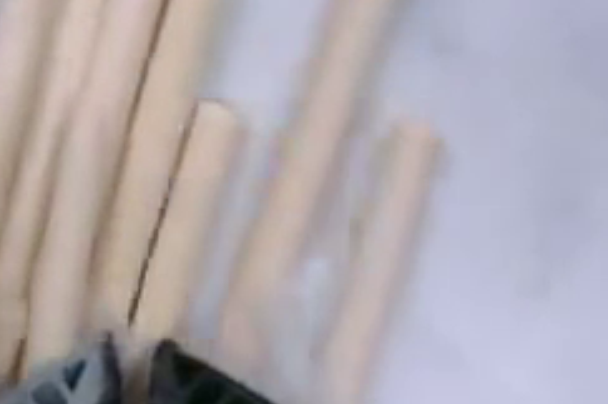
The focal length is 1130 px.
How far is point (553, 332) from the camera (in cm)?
12.5
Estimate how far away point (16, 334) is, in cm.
13.2
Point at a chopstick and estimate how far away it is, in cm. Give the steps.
Position in the image: (194, 191)
Edge pixels: (152, 342), (226, 105)
Size in pixels = sqrt((226 - 152)^2 + (342 - 105)^2) = 248 px
Physical size: about 2.9 cm
Distance = focal length * physical size / size in pixels = 1130 * 2.9 / 248 = 13.2 cm
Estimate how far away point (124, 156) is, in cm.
12.8
